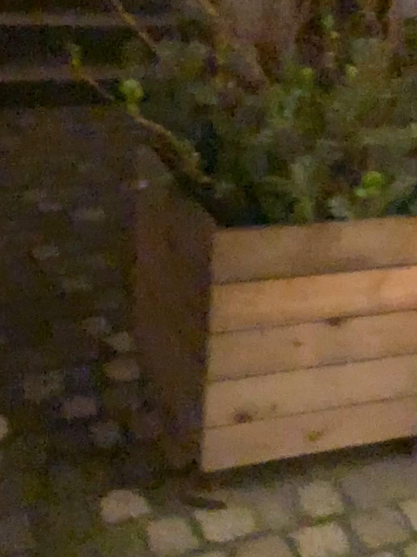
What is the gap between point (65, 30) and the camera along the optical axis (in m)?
4.00

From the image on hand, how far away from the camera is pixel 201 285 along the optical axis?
1.58 metres

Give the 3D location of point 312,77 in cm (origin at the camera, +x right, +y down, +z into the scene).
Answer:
(18, -35, 157)

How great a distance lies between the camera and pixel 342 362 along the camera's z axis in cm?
168

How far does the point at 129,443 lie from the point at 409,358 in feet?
1.96

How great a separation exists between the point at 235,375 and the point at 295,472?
310 millimetres

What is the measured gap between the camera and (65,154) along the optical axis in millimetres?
3236

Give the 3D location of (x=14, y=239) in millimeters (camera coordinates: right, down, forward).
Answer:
(-558, -114, 2661)

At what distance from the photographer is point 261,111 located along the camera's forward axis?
162 cm

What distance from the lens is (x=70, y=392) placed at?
2028 mm

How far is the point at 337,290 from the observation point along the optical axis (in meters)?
1.61

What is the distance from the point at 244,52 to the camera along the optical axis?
1.64 metres

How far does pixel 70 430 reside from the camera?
6.31 feet

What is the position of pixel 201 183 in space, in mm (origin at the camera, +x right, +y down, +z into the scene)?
(-13, -179, 1728)
